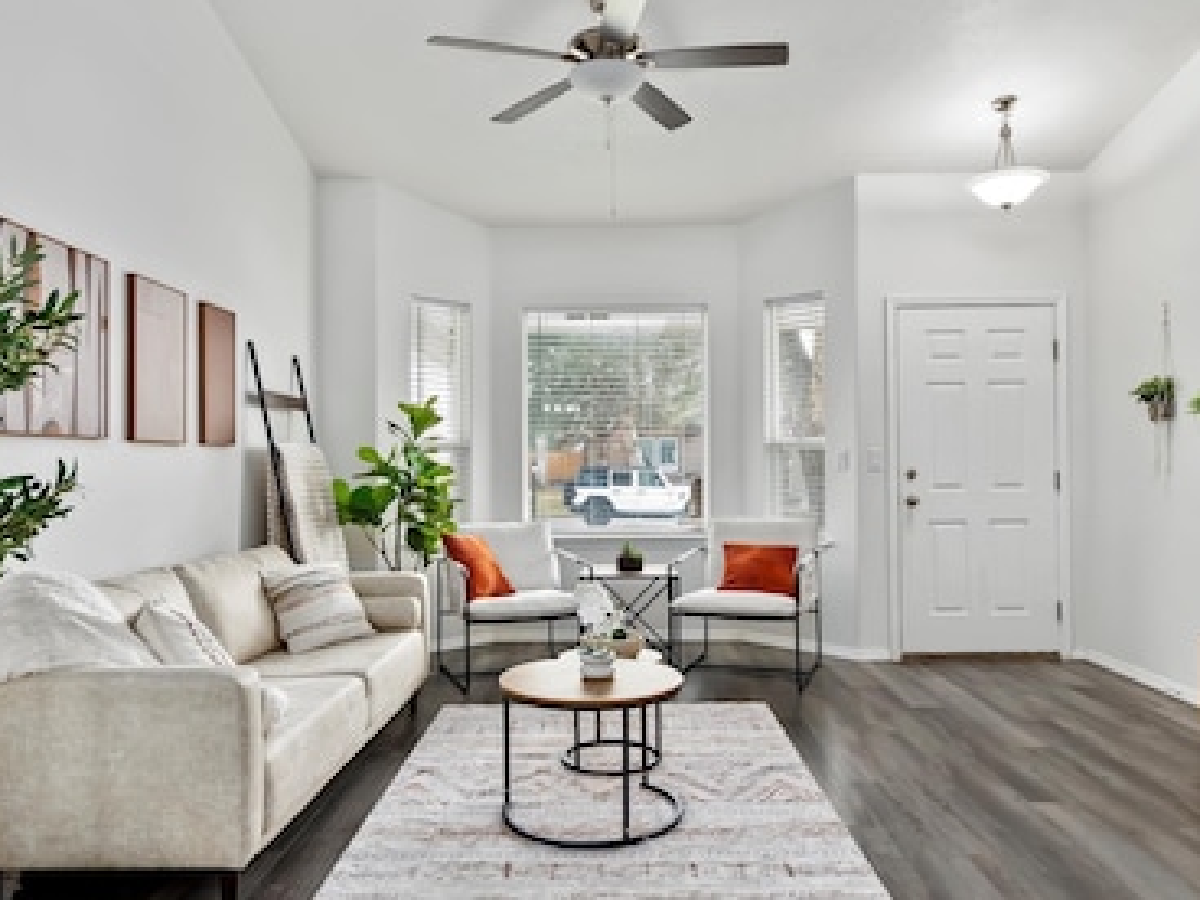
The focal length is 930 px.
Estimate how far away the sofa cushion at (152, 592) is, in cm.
320.5
